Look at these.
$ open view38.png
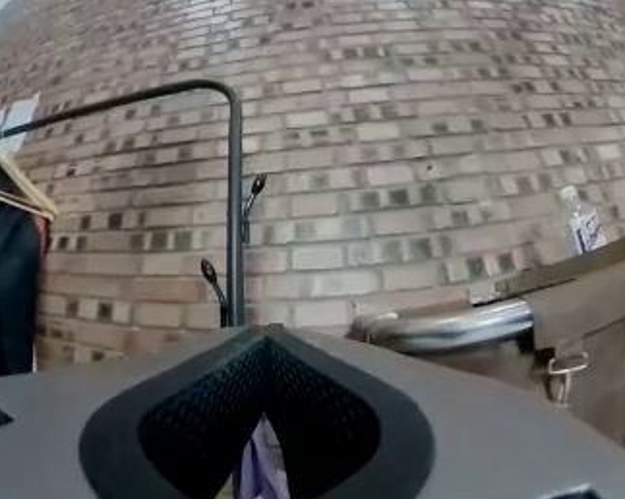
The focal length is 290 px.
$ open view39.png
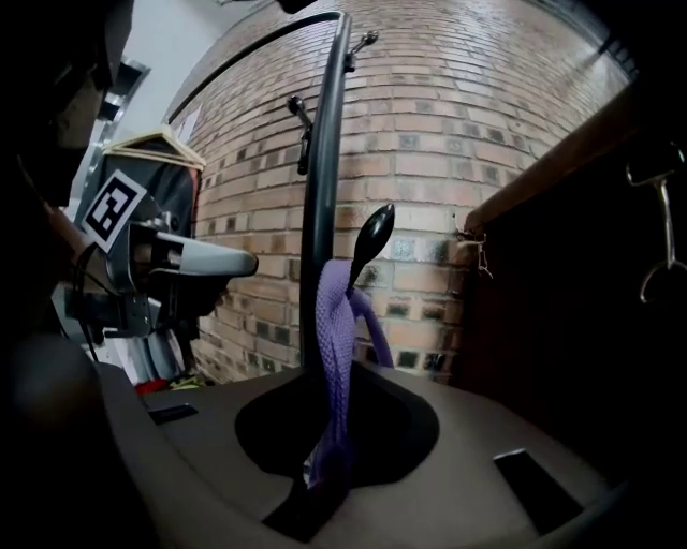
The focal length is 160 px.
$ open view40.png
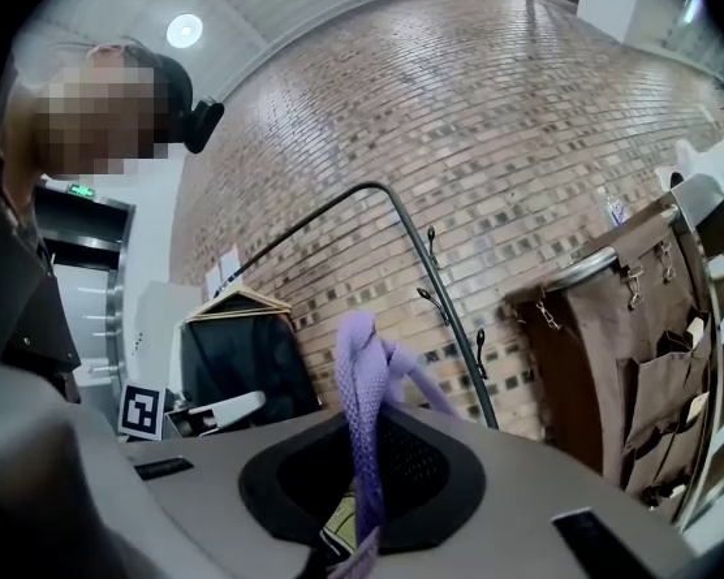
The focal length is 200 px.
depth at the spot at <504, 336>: 56.3 centimeters.
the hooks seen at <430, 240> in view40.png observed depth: 49.8 centimeters.
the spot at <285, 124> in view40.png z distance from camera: 121.1 centimeters.
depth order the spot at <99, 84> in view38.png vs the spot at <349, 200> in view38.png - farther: The spot at <99, 84> in view38.png.
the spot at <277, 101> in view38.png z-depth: 74.9 centimeters.
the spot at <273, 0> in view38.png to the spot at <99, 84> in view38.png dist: 76.8 centimeters.
